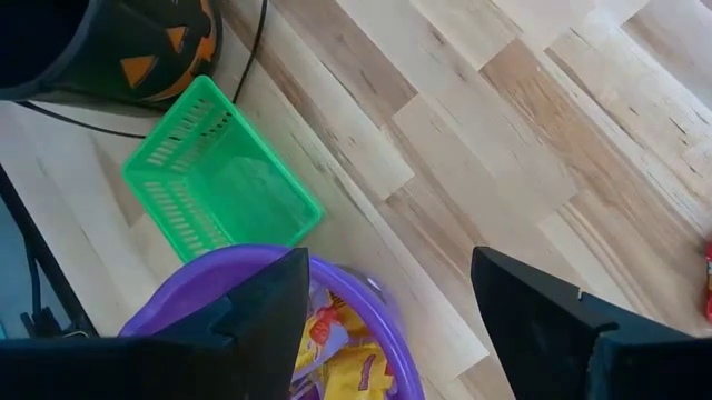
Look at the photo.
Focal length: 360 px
What's the length of the vector from the spot at 611,209 to the spot at 520,201, in centimeters?
6.2
The spot at 481,198 is how far from the spot at 402,87, in centimeters?
11.1
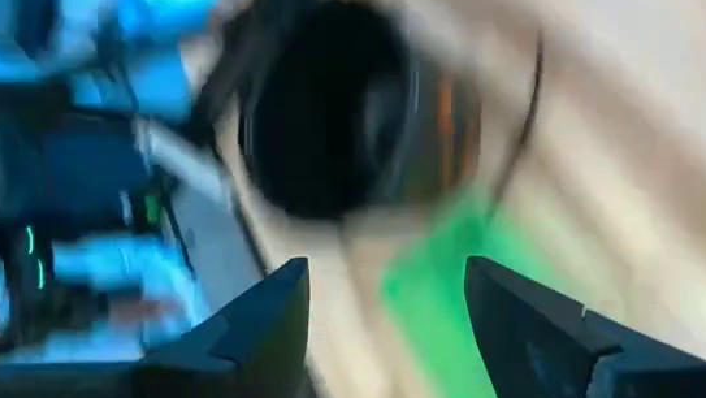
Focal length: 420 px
What's the length of the vector from the spot at 704,264 to the black bucket at 336,111, in centimeters?
30.6
The spot at 702,392 is how far from the spot at 380,355, in centimeters?
38.9
